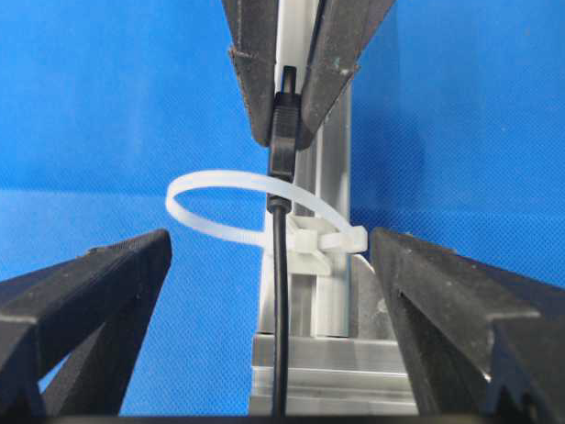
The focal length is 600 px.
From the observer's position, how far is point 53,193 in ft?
0.814

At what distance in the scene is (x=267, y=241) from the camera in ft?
0.649

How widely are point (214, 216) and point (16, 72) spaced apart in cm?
12.1

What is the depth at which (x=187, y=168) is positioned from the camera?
25.0cm

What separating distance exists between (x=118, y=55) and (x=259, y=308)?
148 millimetres

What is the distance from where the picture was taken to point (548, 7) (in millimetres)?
277

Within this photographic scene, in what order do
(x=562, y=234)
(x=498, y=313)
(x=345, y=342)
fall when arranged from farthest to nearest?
(x=562, y=234) > (x=345, y=342) > (x=498, y=313)

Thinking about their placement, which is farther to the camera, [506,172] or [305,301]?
[506,172]

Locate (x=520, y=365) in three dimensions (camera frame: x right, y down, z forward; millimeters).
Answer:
(30, 19, 74)

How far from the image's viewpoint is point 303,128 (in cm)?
17.6

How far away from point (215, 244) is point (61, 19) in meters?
0.141

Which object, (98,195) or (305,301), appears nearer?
(305,301)

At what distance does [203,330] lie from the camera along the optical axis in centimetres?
22.2

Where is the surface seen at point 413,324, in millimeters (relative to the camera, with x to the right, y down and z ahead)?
(29, 25, 131)

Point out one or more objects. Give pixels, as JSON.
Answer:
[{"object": "wire", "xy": [281, 305]}]

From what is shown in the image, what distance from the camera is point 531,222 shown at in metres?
0.235

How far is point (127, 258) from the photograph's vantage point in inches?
4.72

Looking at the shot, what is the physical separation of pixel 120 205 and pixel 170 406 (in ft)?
0.275
